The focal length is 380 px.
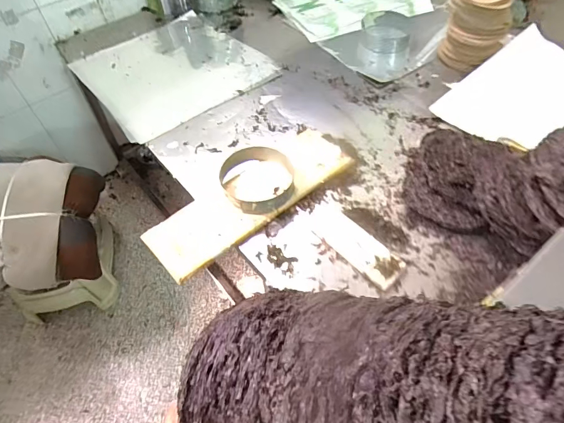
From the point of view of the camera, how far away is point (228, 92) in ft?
3.718

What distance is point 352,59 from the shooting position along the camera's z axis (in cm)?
130.2

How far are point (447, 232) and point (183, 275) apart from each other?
1.832ft

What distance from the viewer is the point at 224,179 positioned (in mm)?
884

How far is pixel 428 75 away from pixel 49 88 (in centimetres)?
138.8

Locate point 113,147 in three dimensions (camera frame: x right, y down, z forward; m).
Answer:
(-0.795, -0.300, 1.761)

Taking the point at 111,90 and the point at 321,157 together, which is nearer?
the point at 321,157

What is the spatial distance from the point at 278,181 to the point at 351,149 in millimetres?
217

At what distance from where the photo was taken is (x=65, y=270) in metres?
1.084

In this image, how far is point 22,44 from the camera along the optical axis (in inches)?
50.95

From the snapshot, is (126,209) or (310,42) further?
(126,209)

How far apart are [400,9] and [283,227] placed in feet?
3.213

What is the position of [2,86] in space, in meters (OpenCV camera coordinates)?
(-1.006, -0.449, 1.332)

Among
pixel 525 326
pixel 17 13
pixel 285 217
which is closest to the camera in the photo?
pixel 525 326

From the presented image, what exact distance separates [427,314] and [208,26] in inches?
55.44

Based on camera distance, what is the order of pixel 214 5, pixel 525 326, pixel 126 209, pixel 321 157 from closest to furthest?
pixel 525 326 < pixel 321 157 < pixel 214 5 < pixel 126 209

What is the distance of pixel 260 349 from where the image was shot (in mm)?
323

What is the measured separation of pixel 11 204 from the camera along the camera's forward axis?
43.01 inches

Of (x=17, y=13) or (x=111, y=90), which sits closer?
(x=111, y=90)

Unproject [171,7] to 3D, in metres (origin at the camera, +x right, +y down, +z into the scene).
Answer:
(-0.422, -0.775, 1.427)

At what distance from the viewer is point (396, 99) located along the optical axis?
109.5 centimetres

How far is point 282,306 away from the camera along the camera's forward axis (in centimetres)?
36.5

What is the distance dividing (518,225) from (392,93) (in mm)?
562
